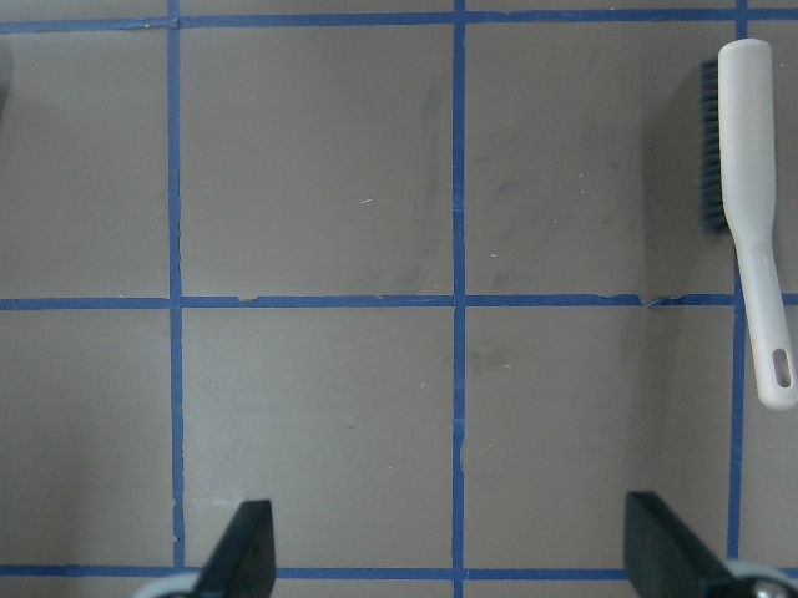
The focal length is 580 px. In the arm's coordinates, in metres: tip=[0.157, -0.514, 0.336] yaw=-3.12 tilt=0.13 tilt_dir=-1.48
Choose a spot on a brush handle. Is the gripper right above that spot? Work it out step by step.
Brush handle: at (743, 61)
Spot straight below the gripper: (423, 378)
Error right in the picture ≈ 0.243 m
Error up in the picture ≈ 0.240 m
Picture right, in the arm's axes = (cos(yaw), sin(yaw)) = (cos(-3.12), sin(-3.12)) = (-1.000, -0.022)
Picture up, in the arm's axes = (-sin(yaw), cos(yaw)) = (0.022, -1.000)
Move = error right × picture right + error up × picture up = 0.243 × (-1.000, -0.022) + 0.240 × (0.022, -1.000) = (-0.238, -0.245) m
Goal = tip + move = (0.157, -0.514) + (-0.238, -0.245) = (-0.081, -0.759) m
Distance to move = √((-0.238)² + (-0.245)²) = 0.342 m
Lined up (within 0.02 m)? 0.342 ≥ 0.02, so no
